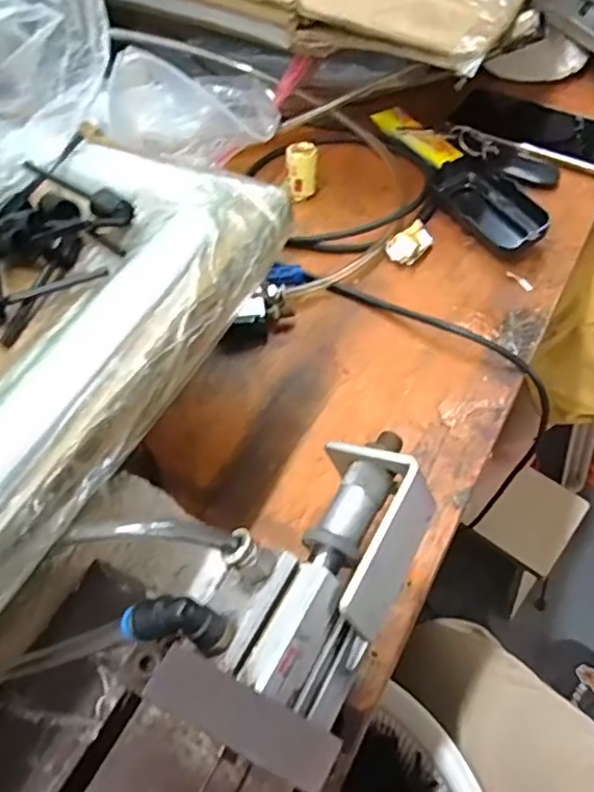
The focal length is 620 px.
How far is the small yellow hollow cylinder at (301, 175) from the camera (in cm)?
52.7
